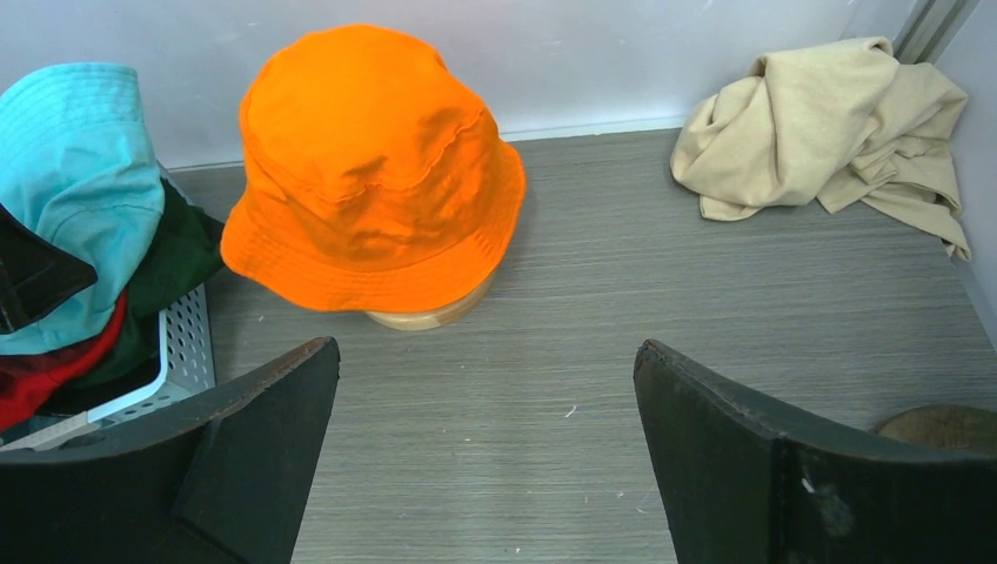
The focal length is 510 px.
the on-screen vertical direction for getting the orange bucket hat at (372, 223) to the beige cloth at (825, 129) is up
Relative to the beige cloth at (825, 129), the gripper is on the left.
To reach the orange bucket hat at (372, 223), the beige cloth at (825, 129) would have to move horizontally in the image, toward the left.
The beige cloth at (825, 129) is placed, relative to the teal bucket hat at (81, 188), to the right in this shot.
